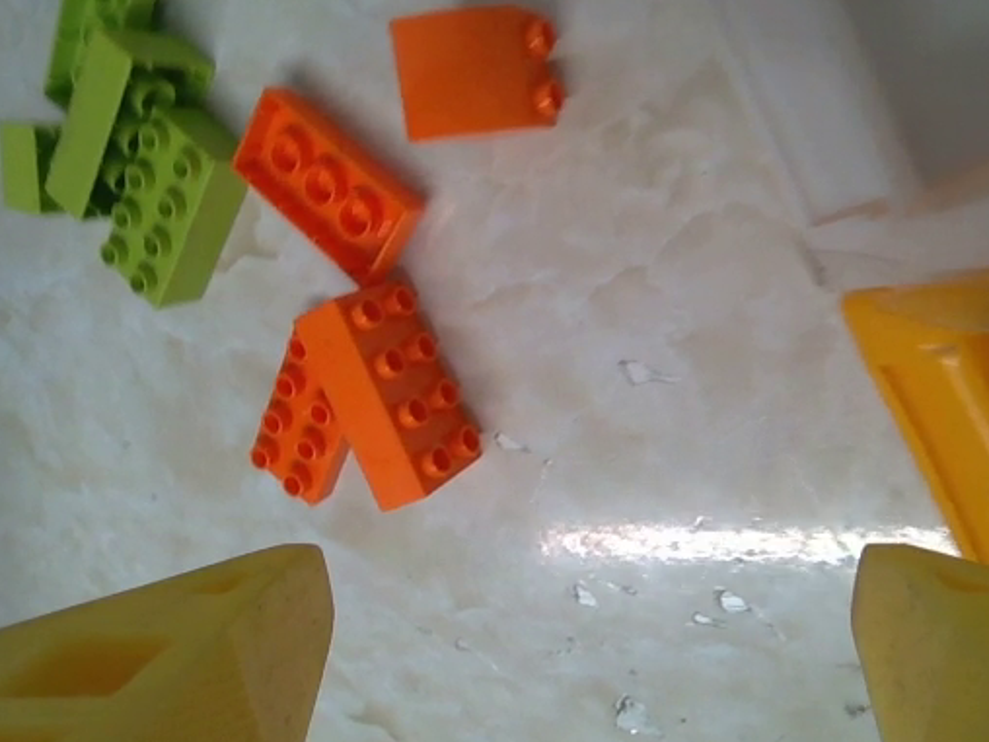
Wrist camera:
the orange brick located at (x=374, y=353) len: 6.1 centimetres.
the green brick located at (x=174, y=215) longest dimension: 6.6 centimetres.
the orange brick located at (x=374, y=353)_width: 3.6 centimetres.
the green brick located at (x=174, y=215) camera range: 24.9 centimetres.
